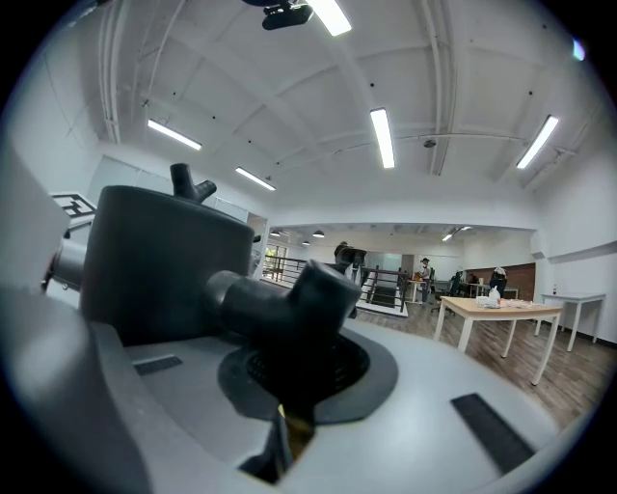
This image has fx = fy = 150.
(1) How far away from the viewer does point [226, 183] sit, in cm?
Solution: 406.4 cm
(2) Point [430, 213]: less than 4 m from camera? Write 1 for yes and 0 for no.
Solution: 1
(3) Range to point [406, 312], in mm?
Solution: 2785 mm
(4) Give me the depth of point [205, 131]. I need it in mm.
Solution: 2647 mm
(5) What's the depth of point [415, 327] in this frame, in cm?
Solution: 209.2 cm
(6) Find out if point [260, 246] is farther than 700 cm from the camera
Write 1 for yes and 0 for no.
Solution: 0
